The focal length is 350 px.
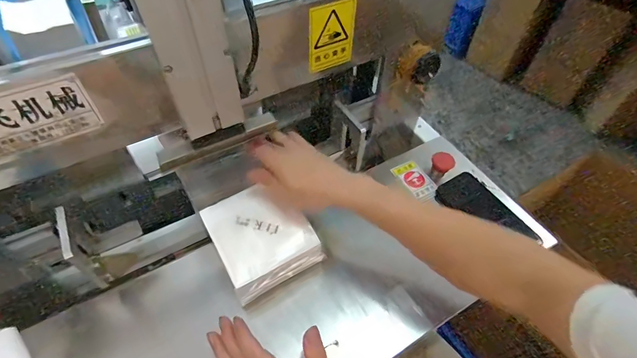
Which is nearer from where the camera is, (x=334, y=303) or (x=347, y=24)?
(x=347, y=24)

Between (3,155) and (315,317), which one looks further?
(315,317)

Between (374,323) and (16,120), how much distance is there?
438 mm

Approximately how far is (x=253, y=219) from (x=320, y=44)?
23.0 centimetres

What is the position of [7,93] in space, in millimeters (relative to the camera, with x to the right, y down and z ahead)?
(-250, -69, 281)

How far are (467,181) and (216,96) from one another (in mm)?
437

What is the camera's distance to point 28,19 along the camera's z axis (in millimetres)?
718

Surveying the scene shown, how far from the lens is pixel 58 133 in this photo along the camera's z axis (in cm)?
32.0

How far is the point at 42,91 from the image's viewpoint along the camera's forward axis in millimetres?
292

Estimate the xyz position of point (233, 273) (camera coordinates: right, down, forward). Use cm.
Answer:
(-10.1, 11.2, 41.6)

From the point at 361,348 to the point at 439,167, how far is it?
0.332 metres

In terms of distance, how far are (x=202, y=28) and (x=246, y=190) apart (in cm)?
22.3

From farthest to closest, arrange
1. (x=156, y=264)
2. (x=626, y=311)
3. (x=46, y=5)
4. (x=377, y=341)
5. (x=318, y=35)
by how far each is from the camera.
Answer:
1. (x=46, y=5)
2. (x=156, y=264)
3. (x=377, y=341)
4. (x=318, y=35)
5. (x=626, y=311)

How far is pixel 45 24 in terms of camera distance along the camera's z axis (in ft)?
2.369

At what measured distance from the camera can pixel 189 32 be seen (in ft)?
0.948

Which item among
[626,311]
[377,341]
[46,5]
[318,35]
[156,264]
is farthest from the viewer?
[46,5]

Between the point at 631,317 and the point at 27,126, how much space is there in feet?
1.734

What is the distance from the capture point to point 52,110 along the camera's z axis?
0.305 meters

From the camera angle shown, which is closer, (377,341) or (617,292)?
(617,292)

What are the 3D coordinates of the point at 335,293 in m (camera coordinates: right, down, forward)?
(0.023, 0.157, 0.480)

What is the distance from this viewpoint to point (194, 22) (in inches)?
11.26

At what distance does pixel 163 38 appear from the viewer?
0.947 ft

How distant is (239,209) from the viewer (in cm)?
45.4
